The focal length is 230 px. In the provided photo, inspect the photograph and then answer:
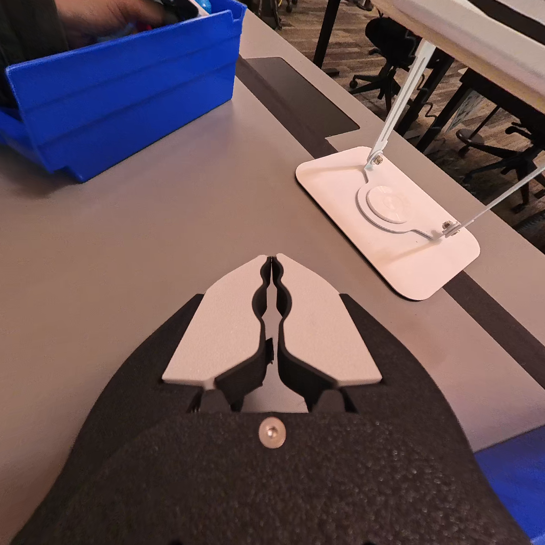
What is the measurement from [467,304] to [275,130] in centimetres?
33.9

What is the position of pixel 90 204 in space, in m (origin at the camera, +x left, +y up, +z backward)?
(0.182, 0.069, -0.230)

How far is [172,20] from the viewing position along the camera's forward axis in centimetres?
24.7

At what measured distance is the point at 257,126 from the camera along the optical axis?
1.128 feet

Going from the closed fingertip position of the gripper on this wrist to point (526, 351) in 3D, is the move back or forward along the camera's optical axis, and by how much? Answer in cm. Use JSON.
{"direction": "forward", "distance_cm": 9.3}

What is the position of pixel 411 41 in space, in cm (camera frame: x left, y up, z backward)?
(-89.3, 148.3, -147.0)

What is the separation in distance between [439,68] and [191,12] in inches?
71.11

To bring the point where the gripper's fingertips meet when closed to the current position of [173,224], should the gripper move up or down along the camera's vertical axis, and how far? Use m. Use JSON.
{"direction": "up", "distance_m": 0.040}

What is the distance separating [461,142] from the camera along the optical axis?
1.979 metres

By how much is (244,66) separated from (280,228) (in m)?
0.379

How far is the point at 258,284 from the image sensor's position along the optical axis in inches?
3.97

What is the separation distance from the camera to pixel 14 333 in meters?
0.166

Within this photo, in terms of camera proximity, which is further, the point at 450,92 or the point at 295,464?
the point at 450,92

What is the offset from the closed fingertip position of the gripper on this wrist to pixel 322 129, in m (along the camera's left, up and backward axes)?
(-0.081, 0.223, -0.226)

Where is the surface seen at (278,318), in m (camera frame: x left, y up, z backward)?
(-0.006, -0.042, -0.207)

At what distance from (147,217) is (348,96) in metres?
0.449

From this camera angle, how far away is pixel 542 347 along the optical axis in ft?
0.796

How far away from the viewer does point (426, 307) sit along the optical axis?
0.241 metres

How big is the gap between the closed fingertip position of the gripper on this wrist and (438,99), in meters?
3.309

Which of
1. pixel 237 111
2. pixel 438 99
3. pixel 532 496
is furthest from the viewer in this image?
pixel 438 99

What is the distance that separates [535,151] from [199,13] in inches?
86.61

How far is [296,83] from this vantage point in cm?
43.1

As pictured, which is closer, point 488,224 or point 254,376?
point 254,376

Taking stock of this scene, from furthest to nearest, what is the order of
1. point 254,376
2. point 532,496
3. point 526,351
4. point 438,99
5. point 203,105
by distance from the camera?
point 438,99 → point 203,105 → point 526,351 → point 532,496 → point 254,376

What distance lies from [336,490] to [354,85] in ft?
9.158

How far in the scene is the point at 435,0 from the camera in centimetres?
16.3

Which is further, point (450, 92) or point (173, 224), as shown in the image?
point (450, 92)
